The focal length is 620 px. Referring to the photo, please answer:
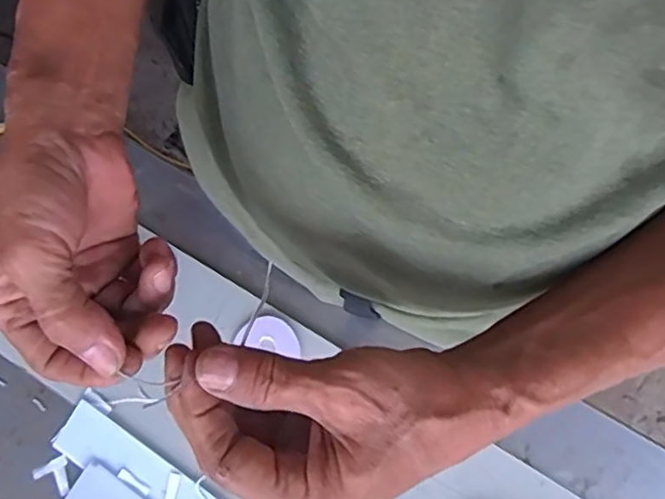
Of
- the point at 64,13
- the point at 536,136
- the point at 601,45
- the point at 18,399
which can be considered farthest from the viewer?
the point at 18,399

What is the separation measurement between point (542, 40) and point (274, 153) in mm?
138

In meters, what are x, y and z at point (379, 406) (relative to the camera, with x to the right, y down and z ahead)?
(0.018, 0.062, 0.262)

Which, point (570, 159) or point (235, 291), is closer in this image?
point (570, 159)

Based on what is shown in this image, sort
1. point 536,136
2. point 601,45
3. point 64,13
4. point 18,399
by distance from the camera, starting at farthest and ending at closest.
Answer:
point 18,399 > point 64,13 > point 536,136 > point 601,45

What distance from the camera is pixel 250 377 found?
27.0cm

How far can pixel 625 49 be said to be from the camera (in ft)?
0.74

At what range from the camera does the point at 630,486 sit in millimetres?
482

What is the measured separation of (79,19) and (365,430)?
0.24 metres

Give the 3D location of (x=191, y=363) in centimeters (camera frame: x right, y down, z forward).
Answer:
(-6.2, 4.8, 27.2)

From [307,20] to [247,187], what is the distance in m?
0.11

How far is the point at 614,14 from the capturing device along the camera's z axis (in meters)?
0.21

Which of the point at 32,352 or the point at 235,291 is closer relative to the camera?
the point at 32,352

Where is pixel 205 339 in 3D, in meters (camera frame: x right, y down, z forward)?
(-0.063, 0.042, 0.305)

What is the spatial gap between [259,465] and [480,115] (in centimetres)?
17.3

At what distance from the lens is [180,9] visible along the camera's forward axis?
1.344 ft

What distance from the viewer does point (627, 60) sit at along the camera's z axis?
23.1 cm

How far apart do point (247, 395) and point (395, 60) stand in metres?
0.15

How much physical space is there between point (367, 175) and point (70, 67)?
15.4cm

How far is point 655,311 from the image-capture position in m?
0.30

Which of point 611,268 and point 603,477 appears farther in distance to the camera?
point 603,477

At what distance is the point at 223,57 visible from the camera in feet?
1.05

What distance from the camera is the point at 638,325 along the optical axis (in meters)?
0.30
